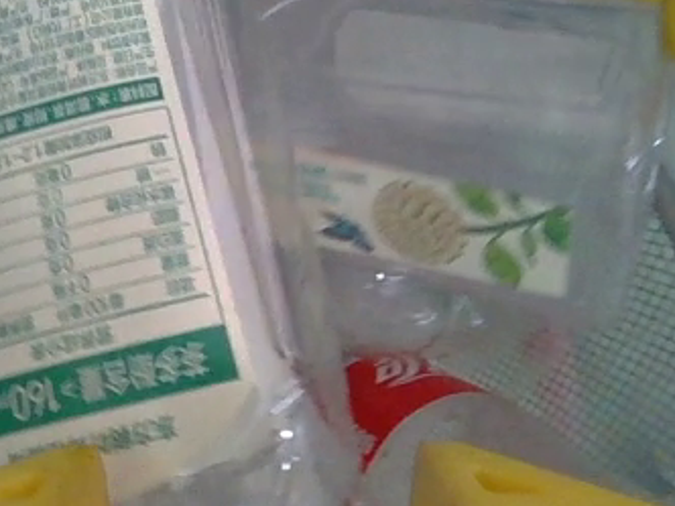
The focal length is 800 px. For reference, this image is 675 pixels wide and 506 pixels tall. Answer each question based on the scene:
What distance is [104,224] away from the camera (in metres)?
0.106

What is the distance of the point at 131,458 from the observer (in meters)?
0.102

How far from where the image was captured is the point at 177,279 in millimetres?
107

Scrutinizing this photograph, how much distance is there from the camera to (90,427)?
0.102 meters

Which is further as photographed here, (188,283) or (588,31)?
(588,31)

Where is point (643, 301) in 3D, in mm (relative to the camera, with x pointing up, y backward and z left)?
(-13, -234, -84)

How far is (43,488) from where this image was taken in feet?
0.256

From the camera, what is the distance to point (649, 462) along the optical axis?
9.19 inches

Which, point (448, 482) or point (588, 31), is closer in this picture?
point (448, 482)

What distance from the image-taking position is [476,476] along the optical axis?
84mm

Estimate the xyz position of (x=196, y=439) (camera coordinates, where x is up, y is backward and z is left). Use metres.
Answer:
(-0.024, -0.105, 0.019)

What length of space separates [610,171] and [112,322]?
0.124 meters

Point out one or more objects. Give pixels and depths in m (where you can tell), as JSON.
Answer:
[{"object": "leaf-labelled bottle", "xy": [468, 220]}, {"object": "red-labelled bottle", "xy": [407, 403], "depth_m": 0.233}]

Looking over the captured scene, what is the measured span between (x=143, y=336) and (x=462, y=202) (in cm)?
10.9

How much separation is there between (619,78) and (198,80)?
102 millimetres

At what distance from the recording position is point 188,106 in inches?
4.49

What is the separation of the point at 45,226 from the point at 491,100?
113mm
